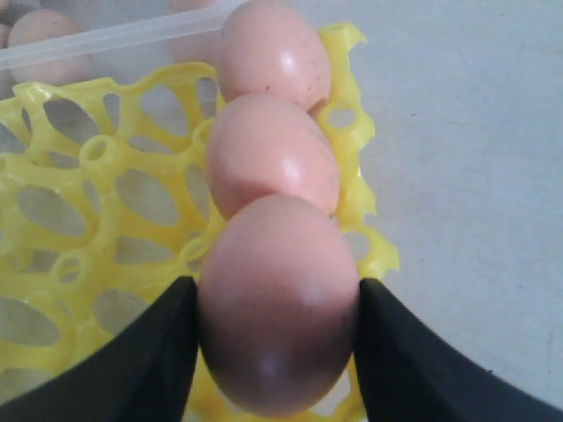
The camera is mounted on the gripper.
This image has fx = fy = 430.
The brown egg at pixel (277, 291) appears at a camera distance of 0.092 m.
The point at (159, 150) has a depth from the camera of 0.202 m.
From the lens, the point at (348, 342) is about 0.100 m away.
